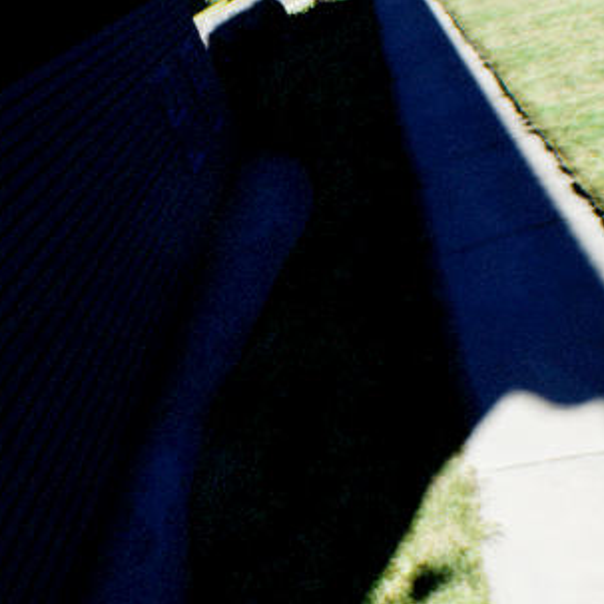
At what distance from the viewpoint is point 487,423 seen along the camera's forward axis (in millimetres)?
3564

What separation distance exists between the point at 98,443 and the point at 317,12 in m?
16.8

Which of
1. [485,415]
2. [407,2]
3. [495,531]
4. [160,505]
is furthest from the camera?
[407,2]

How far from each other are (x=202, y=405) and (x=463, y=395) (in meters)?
3.42

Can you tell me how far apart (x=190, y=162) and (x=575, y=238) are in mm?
6888

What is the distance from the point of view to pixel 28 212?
5721 mm

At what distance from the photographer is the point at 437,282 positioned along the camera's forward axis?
488cm

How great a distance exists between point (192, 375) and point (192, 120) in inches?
225

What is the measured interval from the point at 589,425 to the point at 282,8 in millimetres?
19495

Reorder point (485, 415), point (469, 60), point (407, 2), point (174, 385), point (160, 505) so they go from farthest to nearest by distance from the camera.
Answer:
point (407, 2), point (469, 60), point (174, 385), point (160, 505), point (485, 415)

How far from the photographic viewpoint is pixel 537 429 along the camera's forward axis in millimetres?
3424

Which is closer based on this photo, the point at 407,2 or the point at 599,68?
the point at 599,68

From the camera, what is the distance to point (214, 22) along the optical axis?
768 inches

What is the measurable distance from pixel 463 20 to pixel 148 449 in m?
8.66

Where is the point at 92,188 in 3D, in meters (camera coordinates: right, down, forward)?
(-2.42, -1.29, 7.04)

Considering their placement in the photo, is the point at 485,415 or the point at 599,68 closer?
the point at 485,415

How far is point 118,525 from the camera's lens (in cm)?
544

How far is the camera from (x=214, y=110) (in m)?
12.7

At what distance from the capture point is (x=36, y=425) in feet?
16.4

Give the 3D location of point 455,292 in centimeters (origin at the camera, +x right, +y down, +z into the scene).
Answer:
(101, -5, 470)

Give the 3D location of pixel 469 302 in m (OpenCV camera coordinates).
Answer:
(1.07, 0.01, 4.54)

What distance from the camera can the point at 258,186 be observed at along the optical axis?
1175 cm

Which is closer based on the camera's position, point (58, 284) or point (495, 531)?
point (495, 531)
